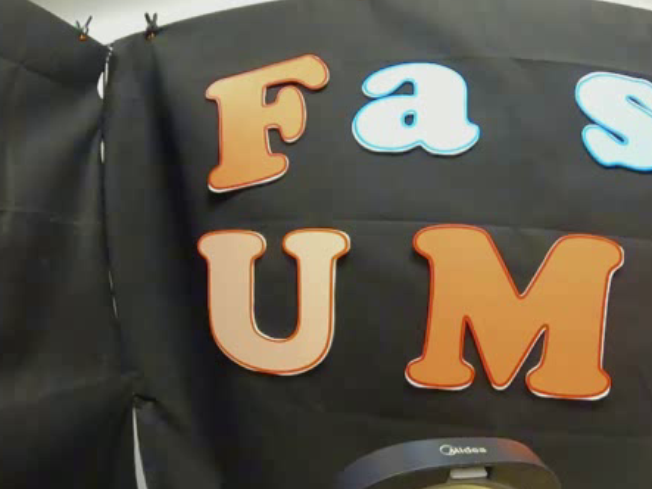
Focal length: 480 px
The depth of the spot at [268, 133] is 95 centimetres.
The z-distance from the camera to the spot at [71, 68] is 98 centimetres.
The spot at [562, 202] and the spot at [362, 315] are 43 centimetres apart.
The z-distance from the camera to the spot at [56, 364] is 80 centimetres.
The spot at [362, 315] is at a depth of 84 centimetres.
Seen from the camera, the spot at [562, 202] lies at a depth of 76 centimetres.
